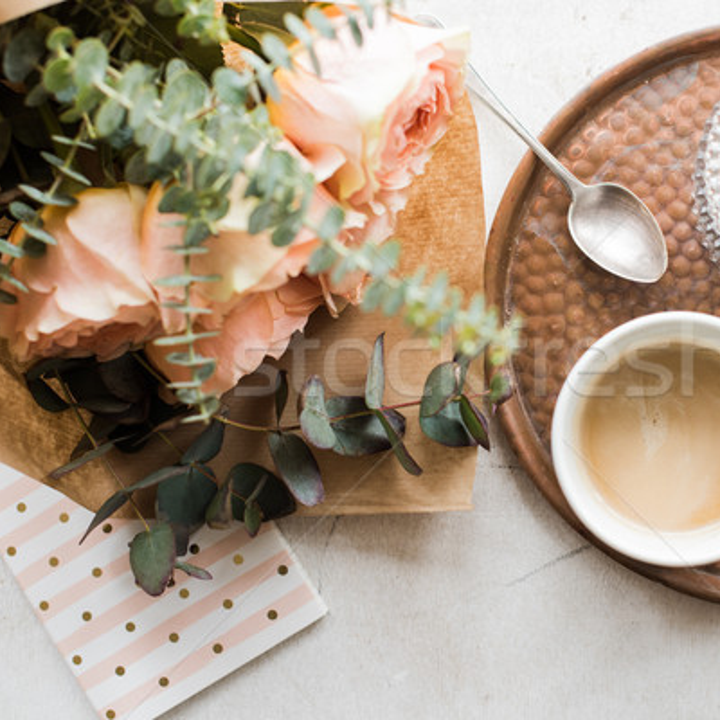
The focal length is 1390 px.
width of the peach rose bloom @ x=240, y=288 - 3 in
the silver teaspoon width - 1 in
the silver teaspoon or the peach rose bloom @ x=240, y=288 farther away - the silver teaspoon
